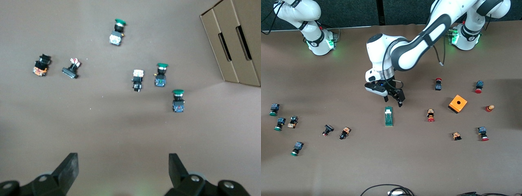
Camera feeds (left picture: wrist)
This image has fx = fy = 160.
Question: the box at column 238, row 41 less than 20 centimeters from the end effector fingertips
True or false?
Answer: false

